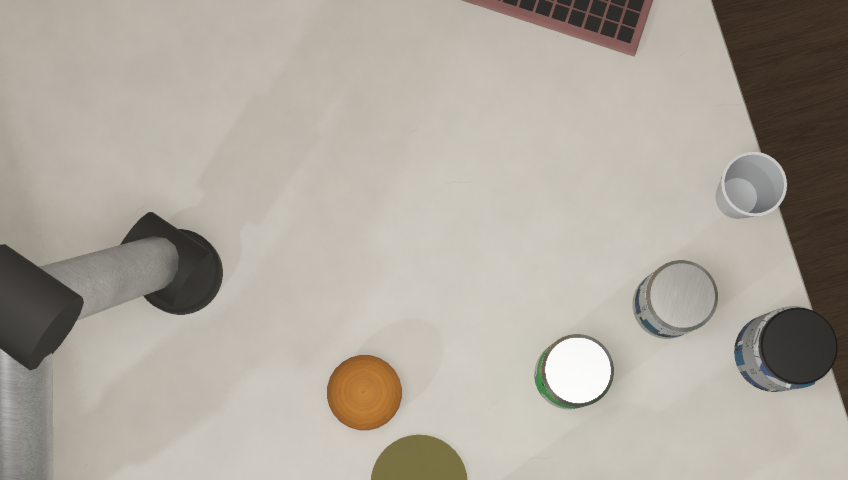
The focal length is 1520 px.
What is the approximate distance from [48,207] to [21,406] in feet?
1.659

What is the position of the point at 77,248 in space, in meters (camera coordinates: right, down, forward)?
(-0.380, 0.009, 1.672)

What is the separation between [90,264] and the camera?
1305 millimetres

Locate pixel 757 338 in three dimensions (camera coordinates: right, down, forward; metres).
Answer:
(0.340, 0.100, 1.552)

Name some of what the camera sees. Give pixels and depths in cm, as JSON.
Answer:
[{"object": "cup", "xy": [751, 186], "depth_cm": 167.7}]

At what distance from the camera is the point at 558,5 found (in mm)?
1691

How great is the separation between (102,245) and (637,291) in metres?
0.586

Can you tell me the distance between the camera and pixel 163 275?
4.815 feet

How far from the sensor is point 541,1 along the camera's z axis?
1692mm

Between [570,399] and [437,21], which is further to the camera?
[437,21]

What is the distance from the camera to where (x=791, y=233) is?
261.8cm

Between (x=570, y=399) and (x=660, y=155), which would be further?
(x=660, y=155)

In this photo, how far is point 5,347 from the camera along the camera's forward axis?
46.09 inches

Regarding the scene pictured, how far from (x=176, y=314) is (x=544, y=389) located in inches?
16.09

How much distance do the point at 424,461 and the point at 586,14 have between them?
52.4cm

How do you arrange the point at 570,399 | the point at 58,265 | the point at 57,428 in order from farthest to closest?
the point at 57,428 → the point at 570,399 → the point at 58,265

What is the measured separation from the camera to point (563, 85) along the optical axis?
1697 mm

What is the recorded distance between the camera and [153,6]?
1709 millimetres
